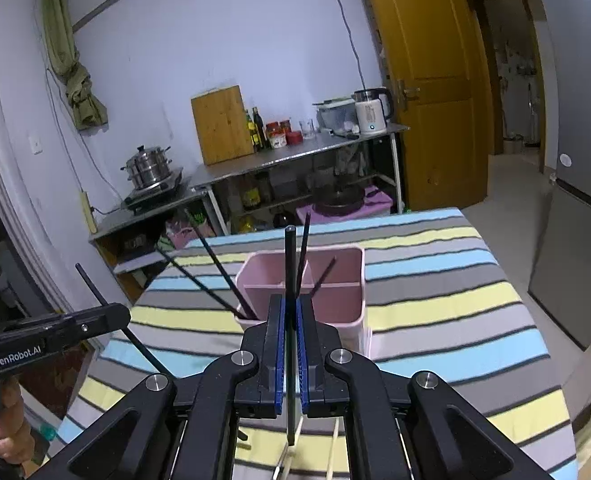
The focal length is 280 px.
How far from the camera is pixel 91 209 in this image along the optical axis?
1.186 m

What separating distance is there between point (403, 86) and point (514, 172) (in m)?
1.803

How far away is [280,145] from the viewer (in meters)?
1.521

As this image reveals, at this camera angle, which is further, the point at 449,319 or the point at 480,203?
the point at 480,203

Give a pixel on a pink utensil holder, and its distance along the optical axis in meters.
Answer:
[347,291], 0.291 meters

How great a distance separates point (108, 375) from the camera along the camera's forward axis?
1.226 feet

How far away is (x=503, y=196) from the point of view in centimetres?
180.2

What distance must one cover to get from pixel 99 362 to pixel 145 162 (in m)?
1.145

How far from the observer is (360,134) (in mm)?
1361

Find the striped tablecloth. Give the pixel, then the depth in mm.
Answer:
(446,304), 360 mm

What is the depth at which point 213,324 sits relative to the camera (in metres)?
0.449

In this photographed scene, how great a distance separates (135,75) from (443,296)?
1.872m

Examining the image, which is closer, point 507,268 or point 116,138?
point 507,268

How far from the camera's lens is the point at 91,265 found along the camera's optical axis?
1.178m

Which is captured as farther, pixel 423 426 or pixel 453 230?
pixel 453 230

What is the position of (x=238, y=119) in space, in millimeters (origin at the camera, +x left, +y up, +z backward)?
(334, 710, -1492)

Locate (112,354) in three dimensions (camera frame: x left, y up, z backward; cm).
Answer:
(35.2, -22.6, -41.6)

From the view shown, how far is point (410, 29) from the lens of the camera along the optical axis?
45.15 inches

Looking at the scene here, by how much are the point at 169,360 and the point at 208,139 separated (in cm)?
143.9
